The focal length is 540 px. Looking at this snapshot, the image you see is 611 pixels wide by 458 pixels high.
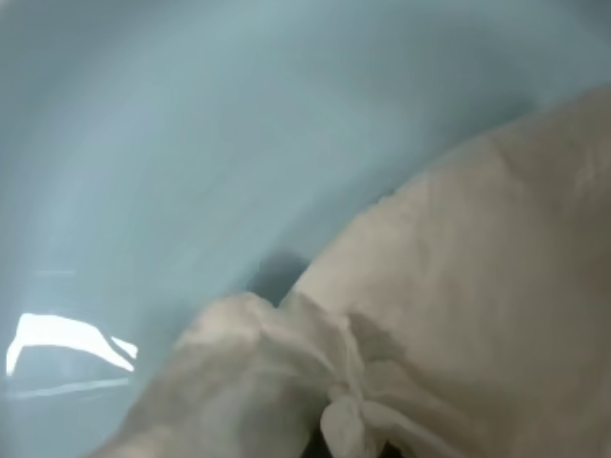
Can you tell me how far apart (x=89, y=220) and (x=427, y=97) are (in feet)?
0.22

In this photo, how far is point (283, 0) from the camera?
0.322 feet

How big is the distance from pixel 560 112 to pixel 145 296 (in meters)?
0.09

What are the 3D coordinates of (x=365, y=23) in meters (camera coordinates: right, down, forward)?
(0.011, -0.038, 0.100)

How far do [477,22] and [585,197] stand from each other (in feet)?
0.15

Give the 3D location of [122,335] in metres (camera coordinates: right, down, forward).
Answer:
(-0.033, 0.020, 0.102)

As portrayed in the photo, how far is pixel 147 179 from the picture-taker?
10.0cm

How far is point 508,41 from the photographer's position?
0.10 meters

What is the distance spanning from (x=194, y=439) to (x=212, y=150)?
0.05 metres

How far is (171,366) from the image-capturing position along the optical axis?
10.5 centimetres

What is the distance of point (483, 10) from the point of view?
0.329ft

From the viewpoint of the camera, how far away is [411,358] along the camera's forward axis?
0.355 ft

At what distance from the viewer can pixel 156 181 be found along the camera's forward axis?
10.0 centimetres

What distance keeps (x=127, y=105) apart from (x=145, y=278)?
0.101ft

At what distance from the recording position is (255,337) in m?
0.10

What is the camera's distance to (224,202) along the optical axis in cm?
10.1

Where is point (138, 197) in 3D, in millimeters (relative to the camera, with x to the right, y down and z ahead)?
(-30, -5, 100)
